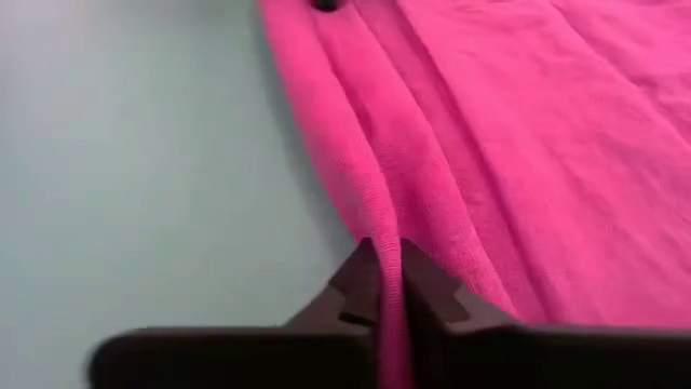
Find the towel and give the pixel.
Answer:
(380, 217)

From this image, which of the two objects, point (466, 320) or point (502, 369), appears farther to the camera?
point (466, 320)

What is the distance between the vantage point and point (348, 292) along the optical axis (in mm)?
70

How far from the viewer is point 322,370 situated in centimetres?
3.5

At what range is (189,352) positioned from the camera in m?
0.034

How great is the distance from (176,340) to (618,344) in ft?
0.142

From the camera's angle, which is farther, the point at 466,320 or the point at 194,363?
the point at 466,320

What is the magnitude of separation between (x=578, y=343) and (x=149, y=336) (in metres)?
0.042

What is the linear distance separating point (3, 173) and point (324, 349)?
115mm

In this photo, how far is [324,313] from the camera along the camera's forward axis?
0.062m

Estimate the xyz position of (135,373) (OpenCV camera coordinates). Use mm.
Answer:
(-21, 18, 35)

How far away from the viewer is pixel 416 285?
2.88 inches

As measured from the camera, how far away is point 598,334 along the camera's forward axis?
35mm

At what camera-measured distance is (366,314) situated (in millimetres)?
62

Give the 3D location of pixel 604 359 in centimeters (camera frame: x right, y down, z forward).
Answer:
(2.5, 1.6, 3.4)

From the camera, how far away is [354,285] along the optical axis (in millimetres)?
73
